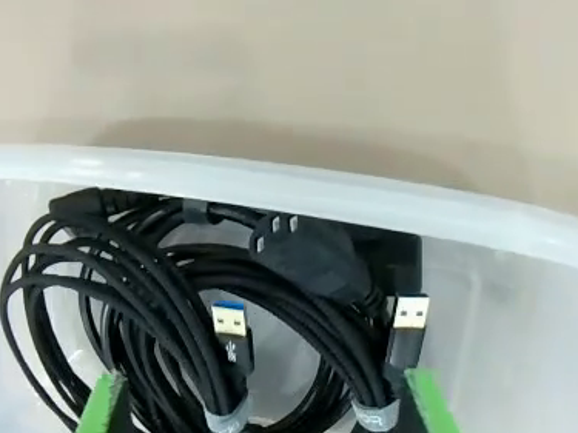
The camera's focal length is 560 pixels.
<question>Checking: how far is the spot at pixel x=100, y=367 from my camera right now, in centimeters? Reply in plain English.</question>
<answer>From where the picture was taken, the spot at pixel x=100, y=367 is about 31.3 centimeters away.</answer>
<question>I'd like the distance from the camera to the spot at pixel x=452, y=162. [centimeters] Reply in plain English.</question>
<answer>The camera sees the spot at pixel x=452, y=162 at a depth of 25.0 centimeters.</answer>
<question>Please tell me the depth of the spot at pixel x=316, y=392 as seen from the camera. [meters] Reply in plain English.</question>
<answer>The spot at pixel x=316, y=392 is at a depth of 0.256 meters.</answer>
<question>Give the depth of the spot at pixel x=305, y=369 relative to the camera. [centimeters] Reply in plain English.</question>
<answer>The spot at pixel x=305, y=369 has a depth from the camera of 28.3 centimeters.</answer>
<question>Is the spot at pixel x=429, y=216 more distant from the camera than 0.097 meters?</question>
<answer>yes</answer>
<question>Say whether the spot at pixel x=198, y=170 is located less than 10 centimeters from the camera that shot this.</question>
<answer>no</answer>
